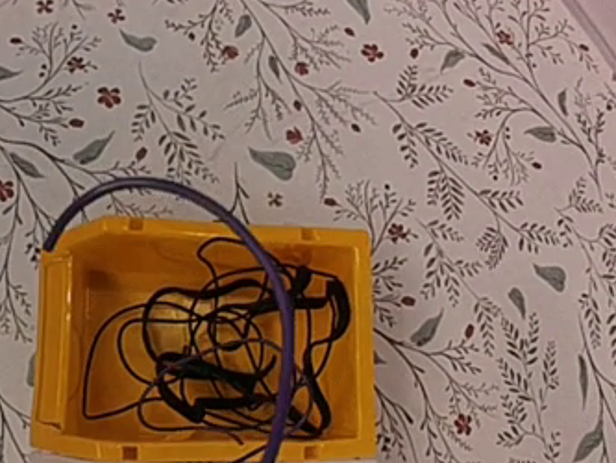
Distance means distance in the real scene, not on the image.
Input: What distance separates the spot at pixel x=98, y=297 from the spot at pixel x=517, y=189? Answer in a sentence.
Output: The segment joining the spot at pixel x=98, y=297 and the spot at pixel x=517, y=189 has a length of 31.5cm.
Input: What distance separates the spot at pixel x=322, y=406 from the spot at pixel x=578, y=387? Answer in a sentence.
Output: The segment joining the spot at pixel x=322, y=406 and the spot at pixel x=578, y=387 has a length of 21.8cm.
Input: What distance separates the spot at pixel x=130, y=462 from the spot at pixel x=4, y=128? Answer in a sentence.
Output: The segment joining the spot at pixel x=130, y=462 and the spot at pixel x=4, y=128 has a length of 23.9cm.
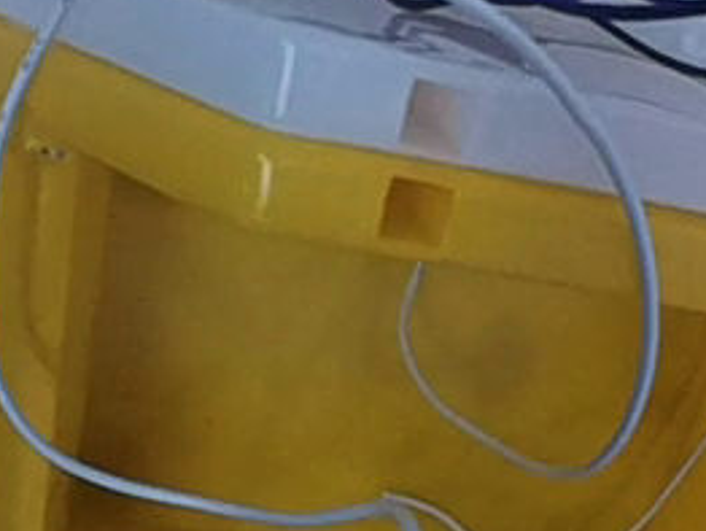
Input: What distance separates the spot at pixel x=230, y=516 from the spot at pixel x=324, y=370? Answer in a sentence.
Output: The segment joining the spot at pixel x=230, y=516 and the spot at pixel x=324, y=370 has a length of 3.6cm.
Input: What distance separates the spot at pixel x=20, y=386 from the spot at pixel x=669, y=389? Answer in a sentence.
Output: The segment joining the spot at pixel x=20, y=386 and the spot at pixel x=669, y=389 has a length of 14.3cm.
Input: What distance separates the spot at pixel x=677, y=268 from the spot at pixel x=82, y=289? Answer in a sentence.
Output: The segment joining the spot at pixel x=677, y=268 and the spot at pixel x=82, y=289 has a length of 8.0cm.
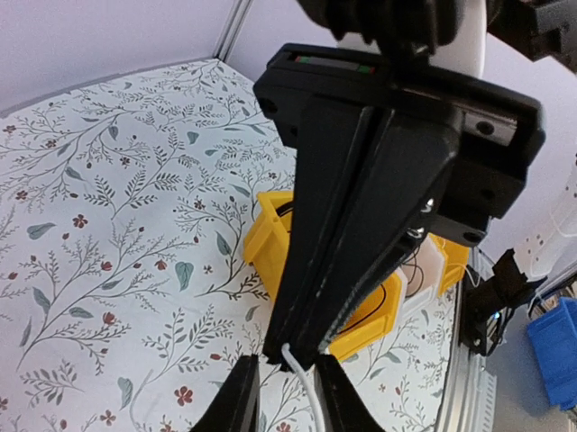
Input: What distance separates the spot at pixel x=294, y=115 from the spot at pixel x=444, y=373? Answer in a sentence.
Output: The segment joining the spot at pixel x=294, y=115 and the spot at pixel x=444, y=373 has a length of 42.1cm.
Input: What distance separates the spot at pixel x=510, y=107 from the spot at pixel x=82, y=69? Answer in a sentence.
Output: The segment joining the spot at pixel x=510, y=107 and the spot at pixel x=82, y=69 has a length of 56.3cm.
Input: What distance separates the spot at pixel x=179, y=119 from the spot at pixel x=76, y=364? Answer in a sentence.
Output: The segment joining the spot at pixel x=179, y=119 and the spot at pixel x=76, y=364 has a length of 37.5cm.
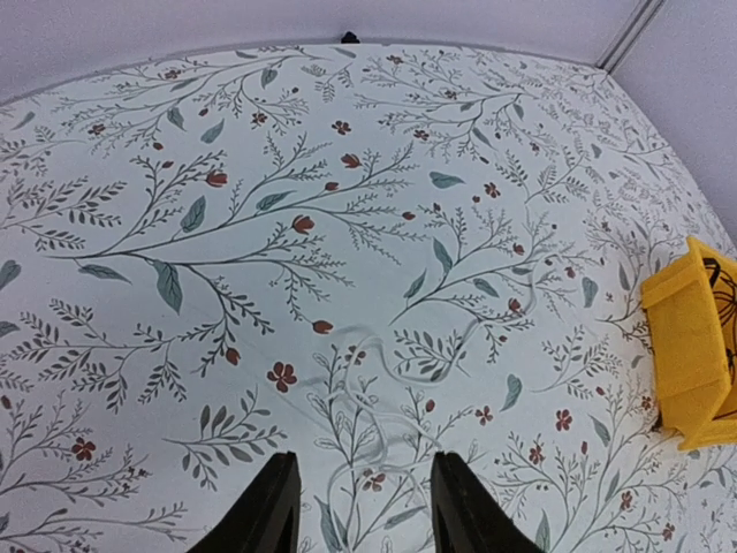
Input: What distance separates the spot at pixel x=462, y=285 from the spot at pixel x=358, y=349? Answer in a sentence.
Output: The segment joining the spot at pixel x=462, y=285 and the spot at pixel x=358, y=349 has a length of 9.2cm.
Input: What distance separates the spot at pixel x=223, y=113 from the spot at pixel x=365, y=419? Answer in a sentence.
Output: The segment joining the spot at pixel x=223, y=113 and the spot at pixel x=365, y=419 has a length of 26.3cm.
Input: What distance separates the spot at pixel x=597, y=519 from the spot at pixel x=187, y=15? Answer in a sentence.
Output: The segment joining the spot at pixel x=597, y=519 and the spot at pixel x=187, y=15 has a length of 57.1cm.
